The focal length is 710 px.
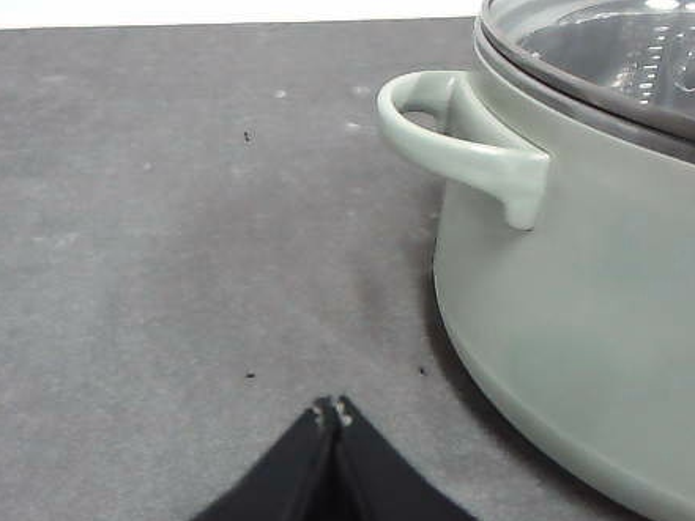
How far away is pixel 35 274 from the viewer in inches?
14.16

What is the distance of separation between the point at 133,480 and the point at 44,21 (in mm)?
607

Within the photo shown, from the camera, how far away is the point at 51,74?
0.605 meters

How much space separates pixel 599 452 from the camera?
0.226 m

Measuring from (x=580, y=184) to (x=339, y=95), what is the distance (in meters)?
0.398

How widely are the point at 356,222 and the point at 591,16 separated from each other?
160 mm

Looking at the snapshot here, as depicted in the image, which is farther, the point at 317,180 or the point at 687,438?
the point at 317,180

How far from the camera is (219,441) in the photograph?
0.887 ft

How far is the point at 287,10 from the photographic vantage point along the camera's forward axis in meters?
0.745

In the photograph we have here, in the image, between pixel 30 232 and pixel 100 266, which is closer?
pixel 100 266

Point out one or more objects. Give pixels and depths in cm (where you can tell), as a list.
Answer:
- glass lid (667,40)
- sage-green steamer (635,340): 20.1 cm

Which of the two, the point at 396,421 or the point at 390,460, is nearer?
the point at 390,460

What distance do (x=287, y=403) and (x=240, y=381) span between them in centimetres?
2.4

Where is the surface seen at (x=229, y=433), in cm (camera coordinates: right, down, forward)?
(-4.6, 6.7, 27.4)

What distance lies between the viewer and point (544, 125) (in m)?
0.204

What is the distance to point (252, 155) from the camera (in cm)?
47.9

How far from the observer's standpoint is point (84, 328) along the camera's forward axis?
1.067 ft

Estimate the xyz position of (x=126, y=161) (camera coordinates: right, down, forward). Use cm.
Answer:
(-14.5, -6.5, 46.8)
